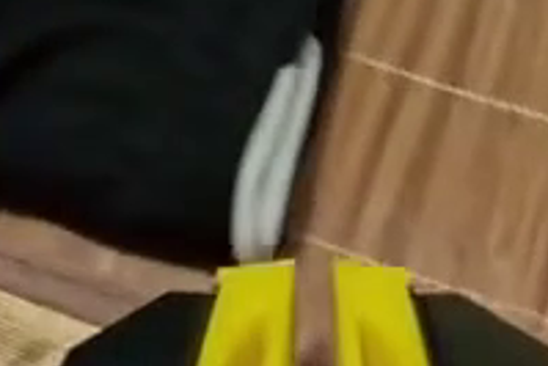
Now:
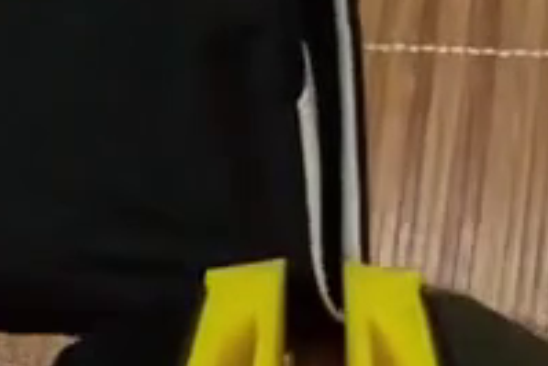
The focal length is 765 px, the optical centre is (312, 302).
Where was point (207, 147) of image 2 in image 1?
[239, 82]
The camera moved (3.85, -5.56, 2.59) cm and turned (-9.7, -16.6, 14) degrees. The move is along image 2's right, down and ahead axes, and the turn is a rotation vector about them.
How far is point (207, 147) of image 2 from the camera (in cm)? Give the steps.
Same point in image 1: (239, 82)
Lens distortion: small
Corrected for the turn = (239, 82) rotated by (9.7, 16.6, -14) degrees = (391, -69)
Shift in y = -69 − 147 = -216 px
Pixels from centre = -69 − 302 = -371 px
Depth = (focal length × move down − pixels from centre × move ahead) ÷ shift = (765 × (-5.56) − (-371) × 2.59) ÷ (-216) = (-4253.4 − (-960.89)) ÷ (-216) = -3292.51 ÷ (-216) = 15.2 cm
